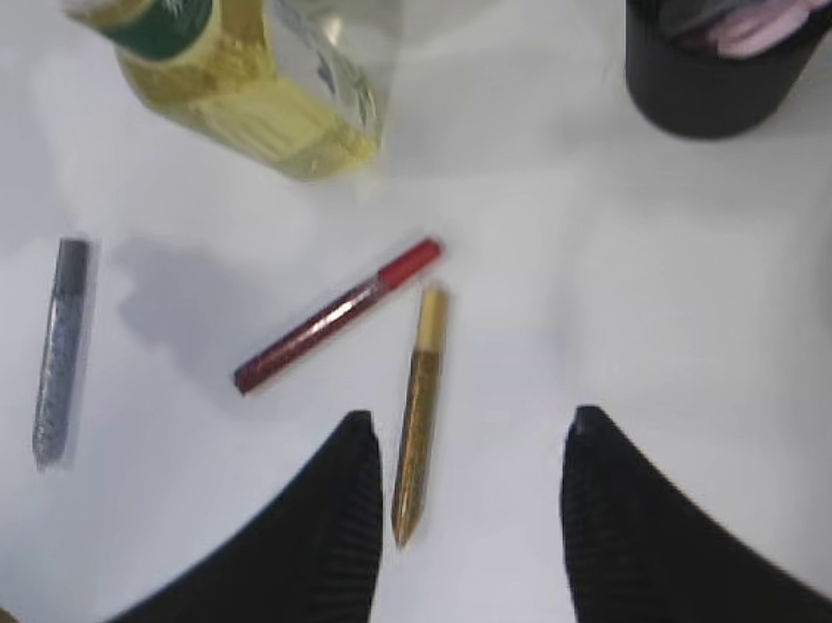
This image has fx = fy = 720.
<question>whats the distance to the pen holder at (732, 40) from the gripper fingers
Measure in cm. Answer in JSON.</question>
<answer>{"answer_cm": 20.0}</answer>
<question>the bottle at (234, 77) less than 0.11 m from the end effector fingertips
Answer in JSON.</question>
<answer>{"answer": false}</answer>
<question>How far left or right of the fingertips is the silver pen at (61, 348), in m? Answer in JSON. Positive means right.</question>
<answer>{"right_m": -0.223}</answer>
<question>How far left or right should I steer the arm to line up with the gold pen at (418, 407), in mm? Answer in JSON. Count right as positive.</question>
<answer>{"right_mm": -21}</answer>
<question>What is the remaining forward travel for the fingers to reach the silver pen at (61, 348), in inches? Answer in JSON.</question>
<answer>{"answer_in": 10.3}</answer>
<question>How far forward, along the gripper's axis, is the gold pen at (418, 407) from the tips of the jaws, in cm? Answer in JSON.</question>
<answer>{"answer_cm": 19.7}</answer>
